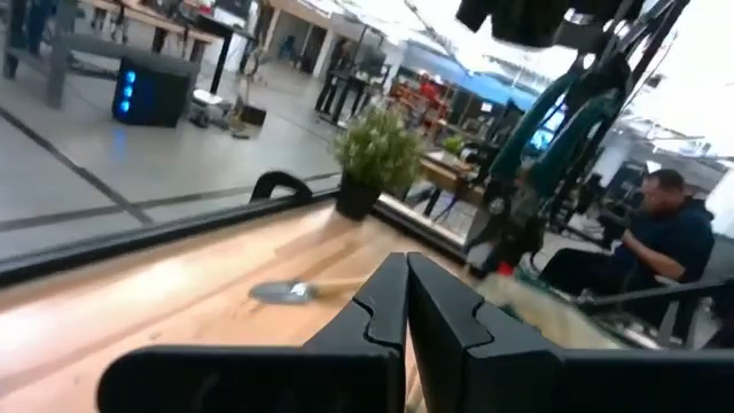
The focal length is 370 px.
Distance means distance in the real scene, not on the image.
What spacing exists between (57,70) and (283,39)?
8.636ft

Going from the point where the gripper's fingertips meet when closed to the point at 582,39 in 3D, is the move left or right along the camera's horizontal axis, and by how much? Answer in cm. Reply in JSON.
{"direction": "right", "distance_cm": 29.5}

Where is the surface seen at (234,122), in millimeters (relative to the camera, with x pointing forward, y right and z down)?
(4074, -1484, -966)

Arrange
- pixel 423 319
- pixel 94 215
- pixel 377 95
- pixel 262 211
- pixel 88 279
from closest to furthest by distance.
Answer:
pixel 423 319
pixel 88 279
pixel 262 211
pixel 94 215
pixel 377 95

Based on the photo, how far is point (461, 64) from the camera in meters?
4.204

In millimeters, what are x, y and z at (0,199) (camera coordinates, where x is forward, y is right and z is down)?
(1727, -1733, -51)

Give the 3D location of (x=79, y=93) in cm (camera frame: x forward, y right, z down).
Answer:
(320.1, -252.8, -101.7)

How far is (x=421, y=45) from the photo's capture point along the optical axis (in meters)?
4.353

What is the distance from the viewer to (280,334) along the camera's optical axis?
1.274ft

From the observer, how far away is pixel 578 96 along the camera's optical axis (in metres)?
0.625

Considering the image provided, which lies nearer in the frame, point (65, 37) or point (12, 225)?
point (12, 225)

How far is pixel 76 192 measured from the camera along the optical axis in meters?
1.988

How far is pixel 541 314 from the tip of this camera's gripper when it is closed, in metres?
0.312

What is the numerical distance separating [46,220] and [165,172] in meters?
0.912

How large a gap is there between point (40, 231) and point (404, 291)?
2145mm

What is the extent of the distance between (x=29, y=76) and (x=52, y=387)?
410.9cm

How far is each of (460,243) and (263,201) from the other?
40.7 cm

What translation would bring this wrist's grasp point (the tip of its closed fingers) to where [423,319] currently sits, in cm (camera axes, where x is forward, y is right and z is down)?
(-3.0, 0.2, 0.5)

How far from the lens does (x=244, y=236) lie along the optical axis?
0.527 metres

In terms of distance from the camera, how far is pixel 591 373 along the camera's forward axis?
0.035 m

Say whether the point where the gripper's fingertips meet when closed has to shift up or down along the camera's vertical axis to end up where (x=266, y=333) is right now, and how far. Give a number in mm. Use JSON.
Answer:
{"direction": "down", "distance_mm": 108}

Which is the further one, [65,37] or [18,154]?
[65,37]

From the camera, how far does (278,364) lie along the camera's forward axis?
34 millimetres

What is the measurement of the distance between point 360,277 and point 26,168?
2380 mm

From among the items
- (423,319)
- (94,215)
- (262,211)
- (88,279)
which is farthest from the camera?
(94,215)

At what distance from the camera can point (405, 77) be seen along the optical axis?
4474mm

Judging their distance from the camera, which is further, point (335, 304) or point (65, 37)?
point (65, 37)
